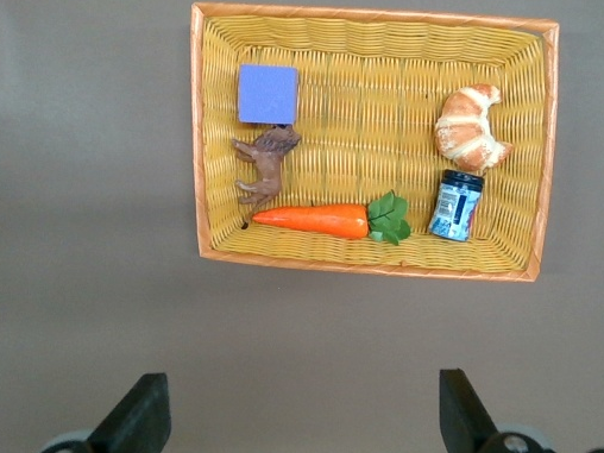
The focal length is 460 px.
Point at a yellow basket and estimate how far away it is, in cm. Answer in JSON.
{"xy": [379, 70], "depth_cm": 54.8}
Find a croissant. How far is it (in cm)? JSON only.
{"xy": [465, 142], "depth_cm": 51.3}
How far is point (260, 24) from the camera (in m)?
0.499
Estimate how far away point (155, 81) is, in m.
0.565
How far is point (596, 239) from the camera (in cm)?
57.0
